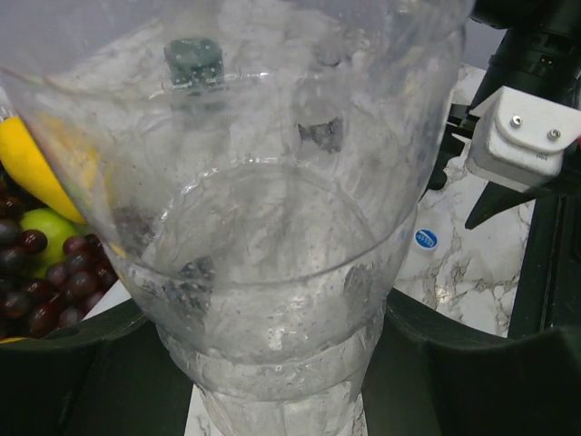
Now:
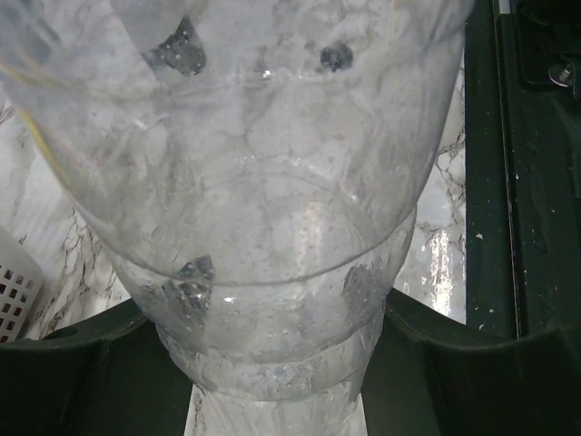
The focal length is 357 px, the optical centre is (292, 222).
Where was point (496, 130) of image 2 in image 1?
[543, 282]
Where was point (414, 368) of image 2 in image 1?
on the gripper
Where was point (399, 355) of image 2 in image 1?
on the gripper
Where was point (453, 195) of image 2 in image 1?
[499, 321]
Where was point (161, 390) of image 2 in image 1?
on the gripper
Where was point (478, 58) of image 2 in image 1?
[542, 221]
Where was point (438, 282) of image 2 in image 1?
hidden
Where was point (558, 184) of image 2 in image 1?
out of view
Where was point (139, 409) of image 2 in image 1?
on the gripper
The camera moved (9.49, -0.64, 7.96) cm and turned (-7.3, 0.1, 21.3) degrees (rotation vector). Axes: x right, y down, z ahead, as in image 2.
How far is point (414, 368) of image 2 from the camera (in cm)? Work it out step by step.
Same point in image 1: it moves with the camera, so can't triangulate
Depth ≈ 6.9 cm
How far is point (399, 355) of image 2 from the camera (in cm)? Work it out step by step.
Same point in image 1: it moves with the camera, so can't triangulate
Depth ≈ 7.9 cm
